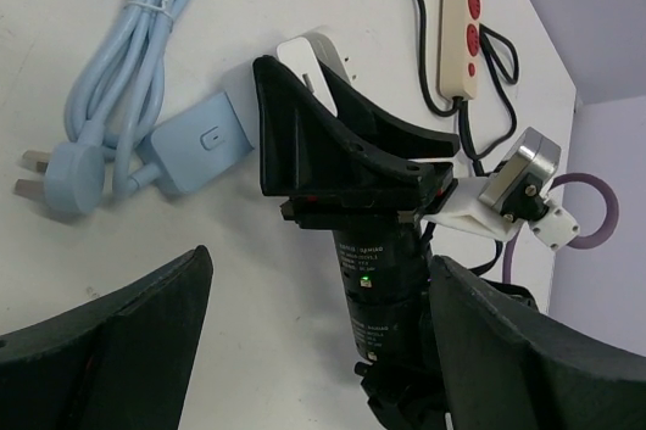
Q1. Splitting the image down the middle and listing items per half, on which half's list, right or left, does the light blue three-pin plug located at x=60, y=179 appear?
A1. Left

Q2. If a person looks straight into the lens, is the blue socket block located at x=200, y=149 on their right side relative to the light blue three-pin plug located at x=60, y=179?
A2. No

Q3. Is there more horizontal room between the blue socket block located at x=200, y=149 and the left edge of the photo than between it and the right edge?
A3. No

